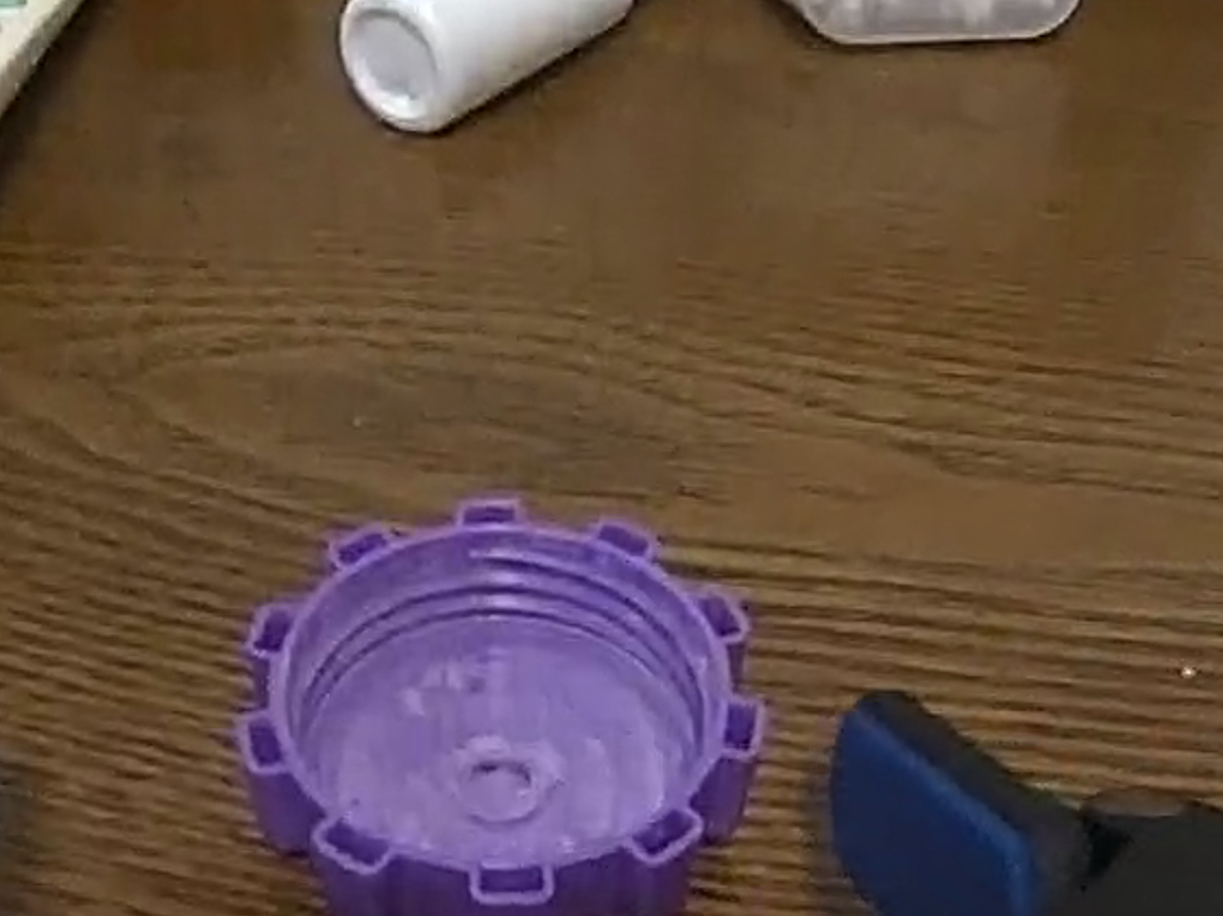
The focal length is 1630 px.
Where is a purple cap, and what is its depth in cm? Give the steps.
Position in the image: (506, 731)
Edge pixels: (251, 792), (740, 679)
Span in the image = sqrt((740 - 251)^2 + (792 - 679)^2) = 502 px
True span: about 5.1 cm
Depth = focal length * true span / span in the image = 1630 * 5.1 / 502 = 16.6 cm
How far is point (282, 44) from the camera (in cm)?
32.9
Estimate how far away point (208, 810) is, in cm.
17.7
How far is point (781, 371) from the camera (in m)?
0.238
